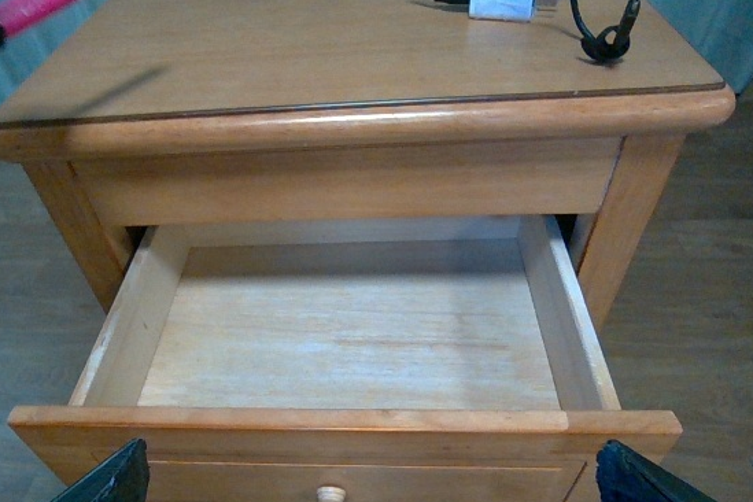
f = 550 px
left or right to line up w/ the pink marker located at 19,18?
left
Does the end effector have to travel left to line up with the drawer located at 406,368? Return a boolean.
false
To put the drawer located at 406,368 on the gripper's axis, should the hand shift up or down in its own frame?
It's down in the gripper's frame.
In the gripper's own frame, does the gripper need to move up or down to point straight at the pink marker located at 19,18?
Shift up.
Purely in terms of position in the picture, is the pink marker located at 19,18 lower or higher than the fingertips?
In the picture, the pink marker located at 19,18 appears higher than the fingertips.
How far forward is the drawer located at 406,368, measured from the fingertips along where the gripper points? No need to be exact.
29 cm ahead.
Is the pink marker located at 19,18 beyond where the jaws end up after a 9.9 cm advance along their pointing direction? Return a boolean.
true
